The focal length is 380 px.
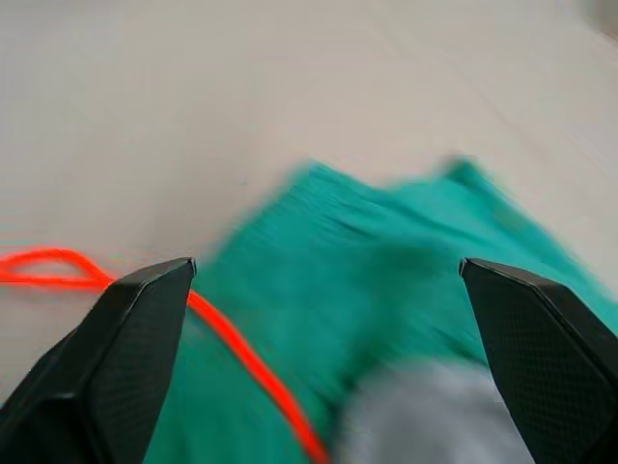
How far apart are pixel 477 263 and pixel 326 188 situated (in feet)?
0.391

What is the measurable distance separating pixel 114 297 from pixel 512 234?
21.5 centimetres

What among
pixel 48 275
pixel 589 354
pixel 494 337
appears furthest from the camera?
pixel 48 275

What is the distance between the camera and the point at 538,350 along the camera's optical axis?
69 mm

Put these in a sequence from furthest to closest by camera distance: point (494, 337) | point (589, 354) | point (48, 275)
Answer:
point (48, 275), point (494, 337), point (589, 354)

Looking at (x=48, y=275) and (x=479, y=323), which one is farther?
(x=48, y=275)

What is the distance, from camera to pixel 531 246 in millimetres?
218

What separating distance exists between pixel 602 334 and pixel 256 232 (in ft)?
0.475

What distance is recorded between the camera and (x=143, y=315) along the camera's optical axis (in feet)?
0.232

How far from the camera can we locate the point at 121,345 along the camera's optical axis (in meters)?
0.062

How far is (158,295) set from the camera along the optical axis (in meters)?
0.079

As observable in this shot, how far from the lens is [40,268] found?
0.161 m

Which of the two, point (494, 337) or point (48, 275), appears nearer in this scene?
point (494, 337)

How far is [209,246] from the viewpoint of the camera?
177 mm

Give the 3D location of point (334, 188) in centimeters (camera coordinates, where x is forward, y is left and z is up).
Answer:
(20.8, -1.4, 2.2)

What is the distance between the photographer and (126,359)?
2.48 inches

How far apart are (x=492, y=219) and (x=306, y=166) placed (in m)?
0.114

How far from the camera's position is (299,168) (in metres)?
0.216

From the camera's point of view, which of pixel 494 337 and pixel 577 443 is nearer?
pixel 577 443

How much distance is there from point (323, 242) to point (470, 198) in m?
0.104

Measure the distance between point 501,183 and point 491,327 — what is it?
0.603 ft

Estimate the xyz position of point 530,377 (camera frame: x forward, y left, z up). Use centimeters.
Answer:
(7.2, -4.2, -2.9)

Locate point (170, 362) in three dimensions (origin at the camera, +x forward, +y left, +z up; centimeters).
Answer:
(8.4, 3.1, -3.0)
